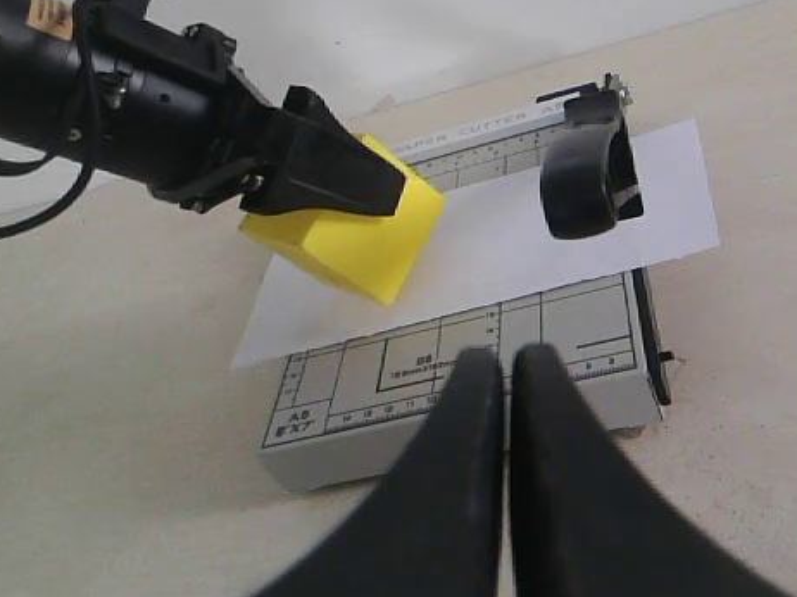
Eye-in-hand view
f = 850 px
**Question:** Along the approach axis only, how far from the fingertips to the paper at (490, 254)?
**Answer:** 29.2 cm

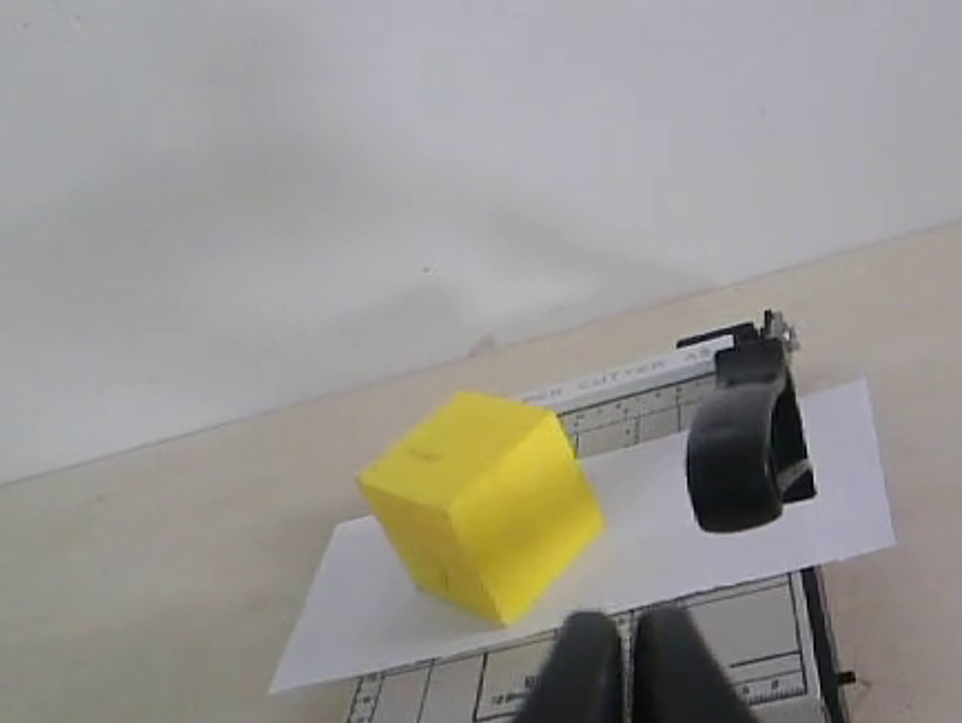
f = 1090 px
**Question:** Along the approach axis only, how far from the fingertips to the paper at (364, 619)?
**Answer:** 28.9 cm

